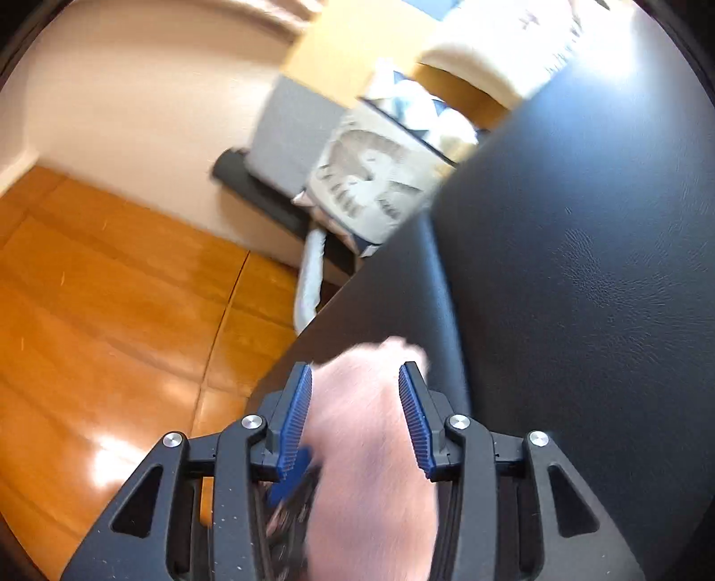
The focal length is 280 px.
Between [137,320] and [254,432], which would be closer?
[254,432]

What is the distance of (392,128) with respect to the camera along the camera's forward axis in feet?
1.86

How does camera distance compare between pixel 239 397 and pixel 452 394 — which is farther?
pixel 239 397

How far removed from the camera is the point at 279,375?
639 mm

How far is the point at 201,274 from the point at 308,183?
0.72m

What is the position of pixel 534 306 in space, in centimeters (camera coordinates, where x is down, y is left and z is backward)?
(0.6, -12.0, -15.3)

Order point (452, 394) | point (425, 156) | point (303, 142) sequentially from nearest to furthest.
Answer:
point (452, 394), point (425, 156), point (303, 142)

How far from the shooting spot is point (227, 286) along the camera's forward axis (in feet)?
3.95

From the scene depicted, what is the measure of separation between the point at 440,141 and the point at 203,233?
4.081ft

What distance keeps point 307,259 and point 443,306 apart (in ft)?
2.12

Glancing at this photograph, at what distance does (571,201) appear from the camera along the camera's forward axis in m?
0.14

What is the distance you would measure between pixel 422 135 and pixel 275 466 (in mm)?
677

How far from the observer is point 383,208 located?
69.7cm

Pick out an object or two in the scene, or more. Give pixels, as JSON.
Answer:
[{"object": "blurred pink sweater", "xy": [371, 447]}]

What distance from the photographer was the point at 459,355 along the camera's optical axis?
19.7 centimetres

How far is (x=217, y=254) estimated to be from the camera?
1263 millimetres

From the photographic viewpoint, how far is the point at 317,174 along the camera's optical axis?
29.19 inches

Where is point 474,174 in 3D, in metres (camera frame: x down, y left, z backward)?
(-0.130, -0.128, -0.249)
